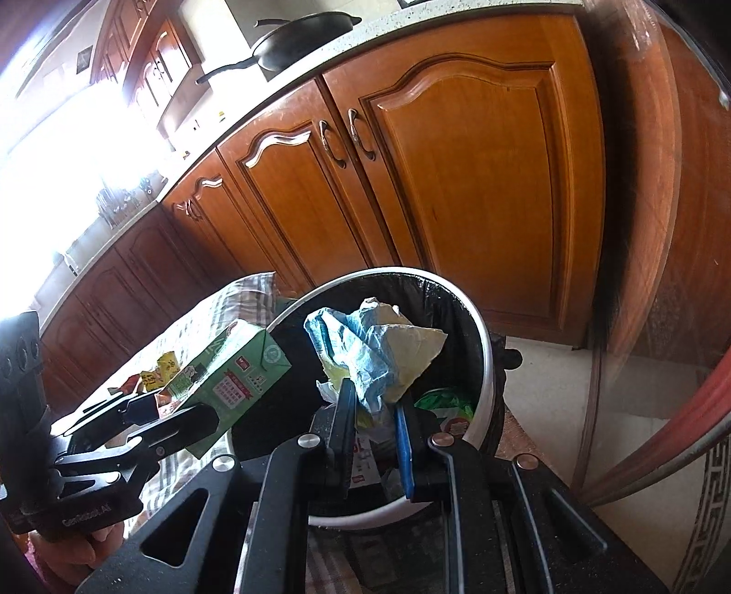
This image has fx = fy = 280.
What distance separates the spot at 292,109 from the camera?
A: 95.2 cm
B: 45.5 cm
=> B
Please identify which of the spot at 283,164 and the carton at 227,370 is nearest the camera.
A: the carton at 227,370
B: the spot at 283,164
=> A
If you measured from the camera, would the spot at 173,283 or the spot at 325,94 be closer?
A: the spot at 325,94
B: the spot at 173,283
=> A
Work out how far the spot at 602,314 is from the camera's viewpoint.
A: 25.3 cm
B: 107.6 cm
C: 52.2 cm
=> C
